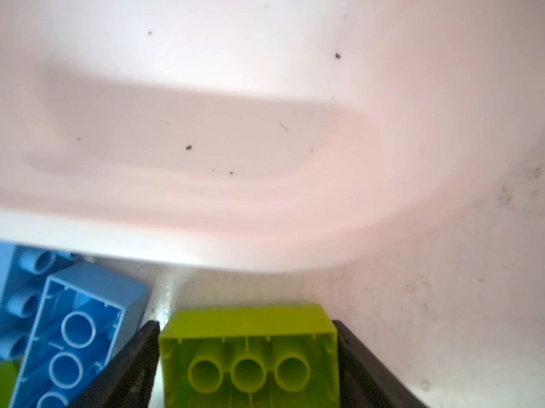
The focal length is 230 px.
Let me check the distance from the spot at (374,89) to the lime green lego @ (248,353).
10.9 cm
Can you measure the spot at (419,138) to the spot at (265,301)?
9.4 cm
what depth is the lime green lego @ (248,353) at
7.9 cm
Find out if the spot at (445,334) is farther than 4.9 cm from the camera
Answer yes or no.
yes
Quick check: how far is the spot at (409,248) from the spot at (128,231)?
11.2 cm
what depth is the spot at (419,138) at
10.7 cm
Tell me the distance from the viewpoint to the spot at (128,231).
3.6 cm
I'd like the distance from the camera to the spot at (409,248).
11.0 cm
